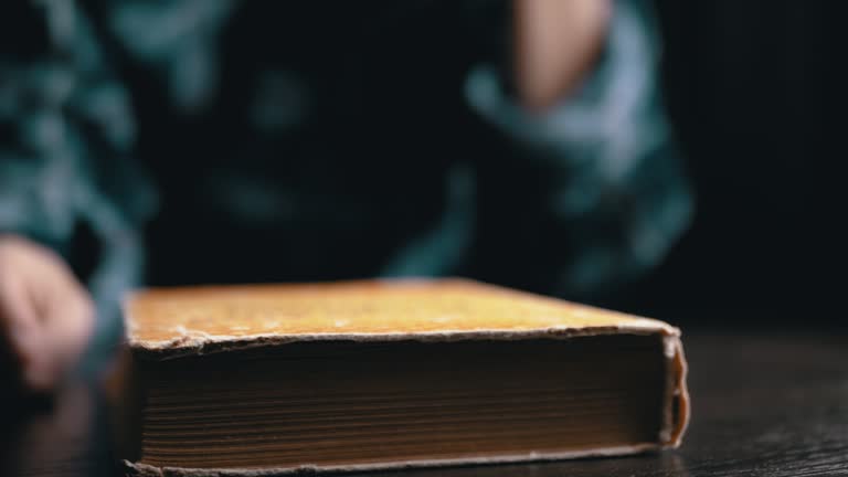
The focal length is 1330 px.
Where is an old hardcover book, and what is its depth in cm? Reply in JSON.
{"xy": [387, 377], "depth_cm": 34.5}
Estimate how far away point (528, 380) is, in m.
0.352
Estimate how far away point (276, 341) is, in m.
0.332
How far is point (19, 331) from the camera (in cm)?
43.9
